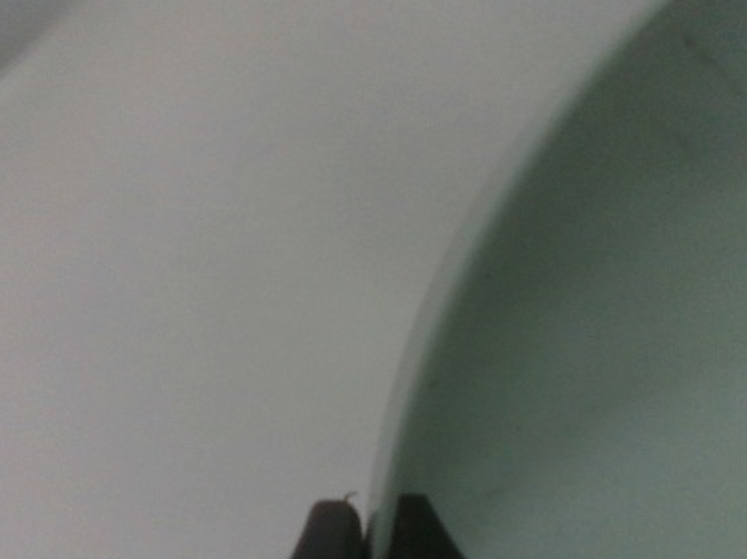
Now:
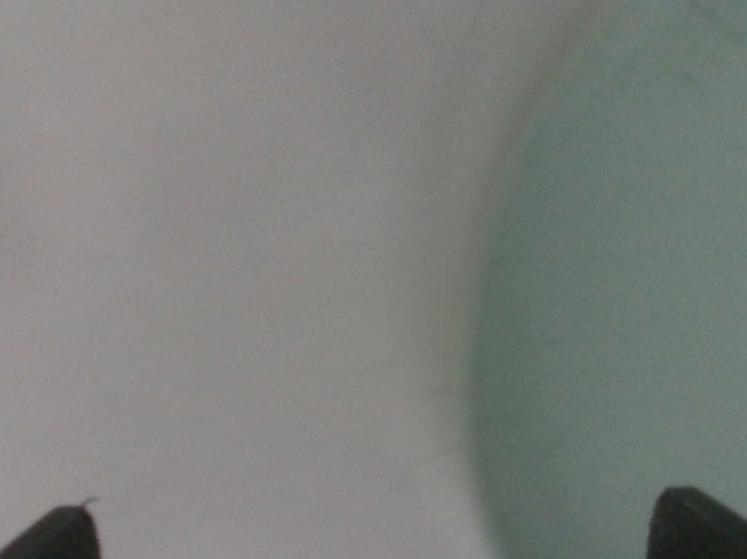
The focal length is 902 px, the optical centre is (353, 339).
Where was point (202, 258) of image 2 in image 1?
[526, 101]
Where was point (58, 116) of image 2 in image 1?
[462, 6]
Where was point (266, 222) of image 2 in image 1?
[566, 86]
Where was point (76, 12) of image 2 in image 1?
out of view
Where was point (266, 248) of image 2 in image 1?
[564, 102]
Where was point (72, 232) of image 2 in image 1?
[456, 73]
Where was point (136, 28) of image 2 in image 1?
out of view
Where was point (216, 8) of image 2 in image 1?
out of view
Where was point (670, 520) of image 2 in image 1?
on the gripper
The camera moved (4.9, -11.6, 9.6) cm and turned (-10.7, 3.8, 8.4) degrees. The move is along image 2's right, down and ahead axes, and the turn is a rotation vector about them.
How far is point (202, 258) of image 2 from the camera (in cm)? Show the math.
Same point in image 1: (526, 101)
Lens distortion: small
Without the rotation = (526, 101) rotated by (10.7, -3.8, -8.4) degrees = (423, -108)
Parallax in y = -108 - 258 = -366 px
Pixels from centre = -108 - 339 = -447 px
Depth = (focal length * move down - pixels from centre * move ahead) / parallax = (902 * (-11.6) - (-447) * 9.6) / (-366) = (-10463.2 - (-4291.2)) / (-366) = -6172 / (-366) = 16.9 cm
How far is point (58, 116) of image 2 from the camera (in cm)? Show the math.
Same point in image 1: (462, 6)
Lens distortion: small
Without the rotation = (462, 6) rotated by (10.7, -3.8, -8.4) degrees = (342, -209)
Parallax in y = -209 - 116 = -325 px
Pixels from centre = -209 - 339 = -548 px
Depth = (focal length * move down - pixels from centre * move ahead) / parallax = (902 * (-11.6) - (-548) * 9.6) / (-325) = (-10463.2 - (-5260.8)) / (-325) = -5202.4 / (-325) = 16.0 cm
